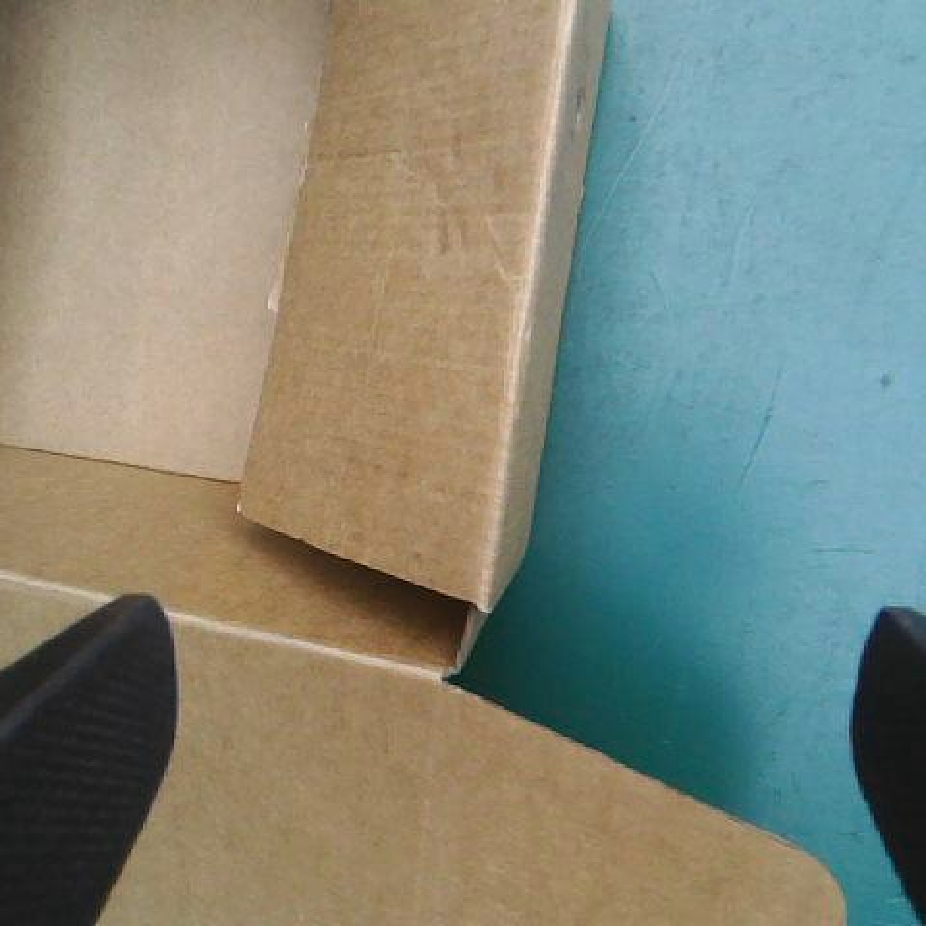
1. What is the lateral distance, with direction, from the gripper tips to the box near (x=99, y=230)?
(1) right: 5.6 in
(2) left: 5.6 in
2
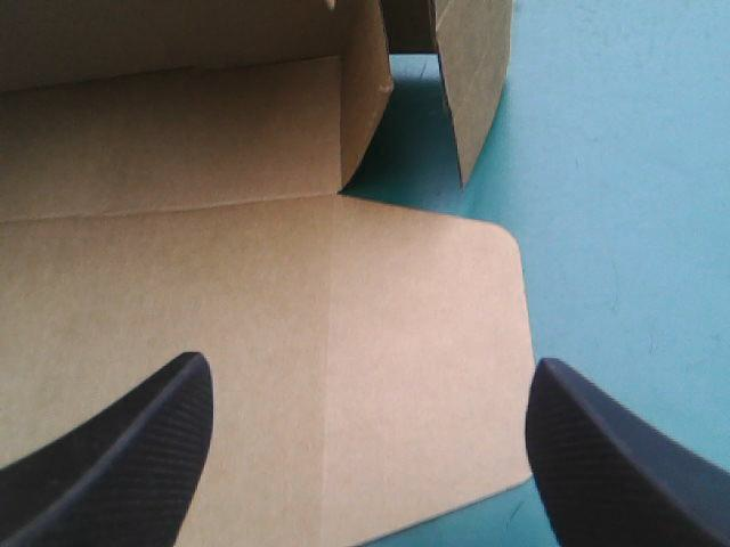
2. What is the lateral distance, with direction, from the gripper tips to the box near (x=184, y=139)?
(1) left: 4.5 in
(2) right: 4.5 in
1
